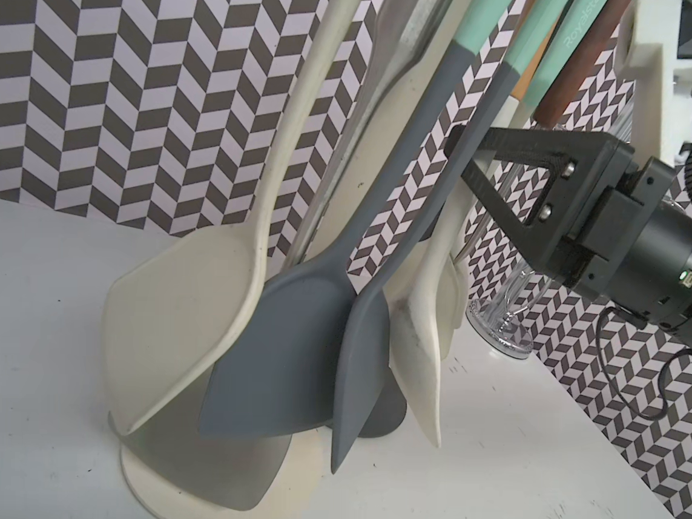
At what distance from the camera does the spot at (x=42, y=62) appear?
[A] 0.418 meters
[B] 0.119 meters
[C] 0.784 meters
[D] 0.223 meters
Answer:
A
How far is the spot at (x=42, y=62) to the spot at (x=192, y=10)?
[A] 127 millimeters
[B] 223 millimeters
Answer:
A
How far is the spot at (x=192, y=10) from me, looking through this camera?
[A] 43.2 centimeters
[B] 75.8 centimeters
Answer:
A
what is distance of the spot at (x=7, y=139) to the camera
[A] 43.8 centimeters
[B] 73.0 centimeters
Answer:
A
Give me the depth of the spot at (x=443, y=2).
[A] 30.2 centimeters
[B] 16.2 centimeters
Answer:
B
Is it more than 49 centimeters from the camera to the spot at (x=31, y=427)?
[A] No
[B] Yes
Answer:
A
